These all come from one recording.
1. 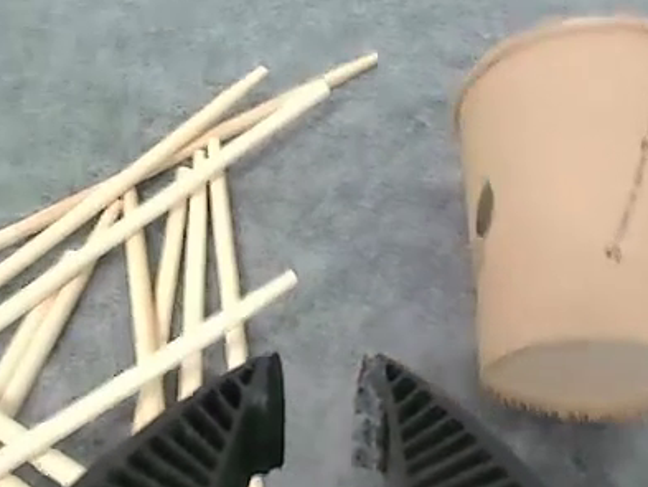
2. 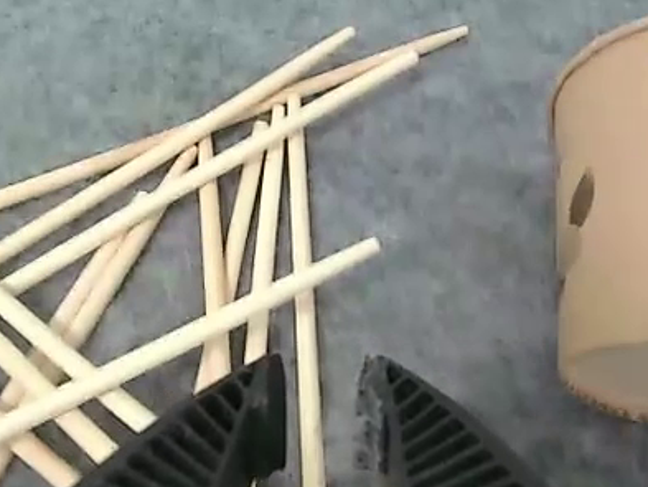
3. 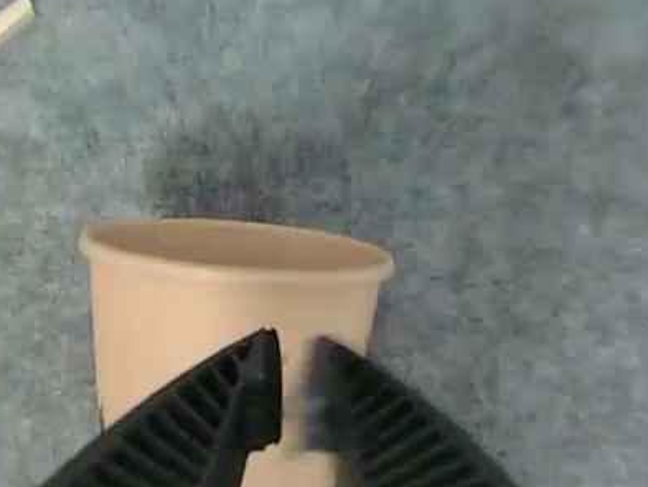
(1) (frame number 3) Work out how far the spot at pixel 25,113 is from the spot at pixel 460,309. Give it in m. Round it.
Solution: Looks like 0.14 metres.
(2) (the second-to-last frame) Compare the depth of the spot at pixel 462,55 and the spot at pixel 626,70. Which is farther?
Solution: I'd go with the spot at pixel 462,55.
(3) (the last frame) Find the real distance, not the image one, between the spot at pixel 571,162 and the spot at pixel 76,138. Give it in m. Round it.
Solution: Close to 0.15 metres.
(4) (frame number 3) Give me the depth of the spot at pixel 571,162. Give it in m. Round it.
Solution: Roughly 0.23 metres.
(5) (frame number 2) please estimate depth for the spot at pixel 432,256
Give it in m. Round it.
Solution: Roughly 0.22 metres.
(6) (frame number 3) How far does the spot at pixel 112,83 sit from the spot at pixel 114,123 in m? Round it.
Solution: They're about 0.01 metres apart.
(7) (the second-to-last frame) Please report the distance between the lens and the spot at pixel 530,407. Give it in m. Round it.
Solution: 0.19 metres.
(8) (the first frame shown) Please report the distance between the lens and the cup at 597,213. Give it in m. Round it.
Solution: The depth is 0.17 metres.
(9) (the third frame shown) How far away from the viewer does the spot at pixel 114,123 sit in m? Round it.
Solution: About 0.22 metres.
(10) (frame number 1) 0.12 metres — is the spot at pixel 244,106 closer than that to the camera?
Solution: no
